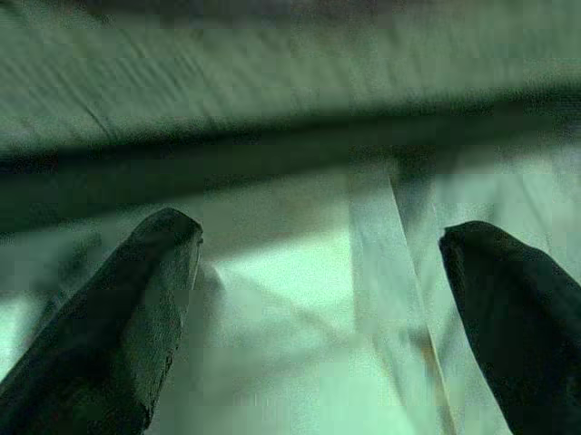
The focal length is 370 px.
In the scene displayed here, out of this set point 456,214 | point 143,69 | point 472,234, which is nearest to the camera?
point 472,234

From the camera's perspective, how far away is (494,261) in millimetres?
77

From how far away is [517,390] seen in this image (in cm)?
6.9

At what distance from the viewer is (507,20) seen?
0.670 ft

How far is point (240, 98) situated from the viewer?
0.216 metres

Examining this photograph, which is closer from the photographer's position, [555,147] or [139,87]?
[139,87]

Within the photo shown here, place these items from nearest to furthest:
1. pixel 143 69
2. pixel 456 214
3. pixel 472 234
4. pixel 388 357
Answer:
pixel 472 234 → pixel 143 69 → pixel 388 357 → pixel 456 214

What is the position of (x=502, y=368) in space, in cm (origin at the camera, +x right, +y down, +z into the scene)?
(4.3, 3.1, 7.4)

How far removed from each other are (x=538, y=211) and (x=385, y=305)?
1.434 ft

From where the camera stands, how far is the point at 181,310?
0.292 feet

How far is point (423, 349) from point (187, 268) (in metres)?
0.568

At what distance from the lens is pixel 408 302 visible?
58.9 centimetres

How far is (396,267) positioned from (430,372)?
0.538ft

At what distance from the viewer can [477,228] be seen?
0.295ft

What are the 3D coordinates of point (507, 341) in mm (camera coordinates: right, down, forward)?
(42, 24, 72)

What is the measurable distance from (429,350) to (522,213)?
371 millimetres

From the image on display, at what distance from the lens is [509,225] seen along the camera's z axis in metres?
0.721

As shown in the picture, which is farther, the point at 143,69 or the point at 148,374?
the point at 143,69

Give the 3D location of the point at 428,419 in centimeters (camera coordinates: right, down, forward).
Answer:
(20.5, 30.1, 54.8)

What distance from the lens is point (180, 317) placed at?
0.294 feet

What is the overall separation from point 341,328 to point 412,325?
122mm

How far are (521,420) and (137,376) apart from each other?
70mm

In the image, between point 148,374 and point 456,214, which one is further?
point 456,214
